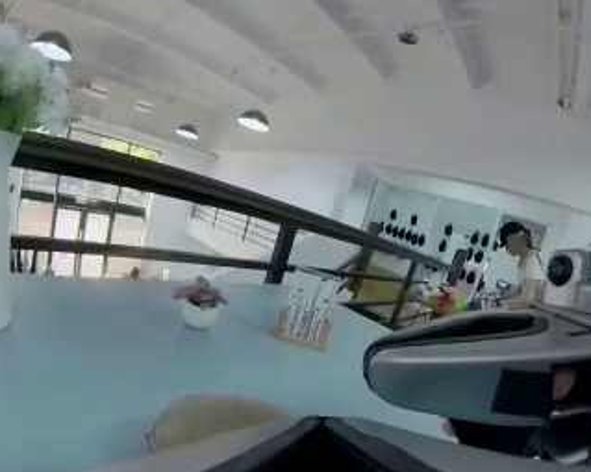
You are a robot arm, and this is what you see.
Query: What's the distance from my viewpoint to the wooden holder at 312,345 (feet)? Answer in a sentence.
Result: The wooden holder at 312,345 lies at roughly 1.6 ft from the camera.
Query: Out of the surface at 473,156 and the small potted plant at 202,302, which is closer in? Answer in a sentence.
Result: The nearer to the camera, of the surface at 473,156 and the small potted plant at 202,302, is the small potted plant at 202,302.
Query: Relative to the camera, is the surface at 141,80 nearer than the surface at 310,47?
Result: no
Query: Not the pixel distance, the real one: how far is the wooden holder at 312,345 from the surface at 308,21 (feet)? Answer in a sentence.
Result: Going straight from the wooden holder at 312,345 to the surface at 308,21 covers 14.1 ft.
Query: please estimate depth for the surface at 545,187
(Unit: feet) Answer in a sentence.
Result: The camera sees the surface at 545,187 at a depth of 8.4 ft.
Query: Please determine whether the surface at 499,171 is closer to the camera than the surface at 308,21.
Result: yes
